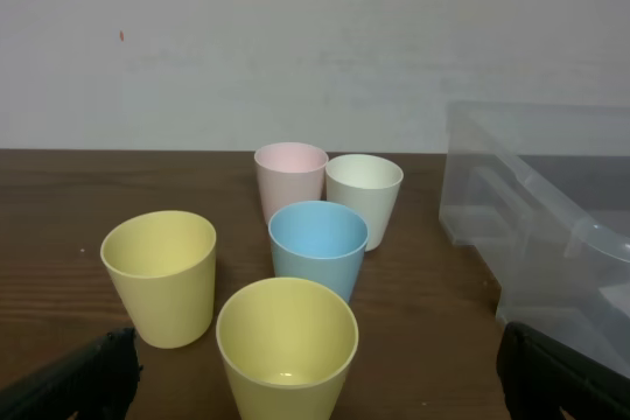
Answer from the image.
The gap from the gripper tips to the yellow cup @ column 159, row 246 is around 0.230 m.
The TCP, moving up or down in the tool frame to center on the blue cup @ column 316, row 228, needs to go 0.082 m down.
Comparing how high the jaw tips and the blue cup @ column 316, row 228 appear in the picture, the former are lower.
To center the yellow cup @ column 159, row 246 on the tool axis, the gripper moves 0.117 m to the left and 0.081 m down.
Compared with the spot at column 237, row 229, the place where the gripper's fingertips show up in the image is lower.
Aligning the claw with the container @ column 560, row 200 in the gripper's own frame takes 0.163 m to the right and 0.029 m down.
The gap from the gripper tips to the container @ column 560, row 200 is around 0.225 m.
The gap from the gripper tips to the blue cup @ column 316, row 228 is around 0.226 m.
